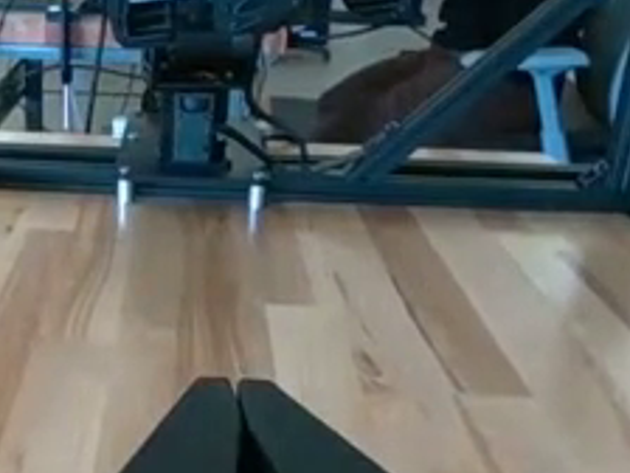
distance from camera to the spot at column 279, row 280: 60.4 centimetres
measured depth of the spot at column 476, row 384: 49.7 centimetres
the spot at column 268, row 463 camera range: 8.5 centimetres
the spot at column 549, row 344 camera depth: 55.1 centimetres
the spot at column 136, row 263 range from camera: 60.7 centimetres
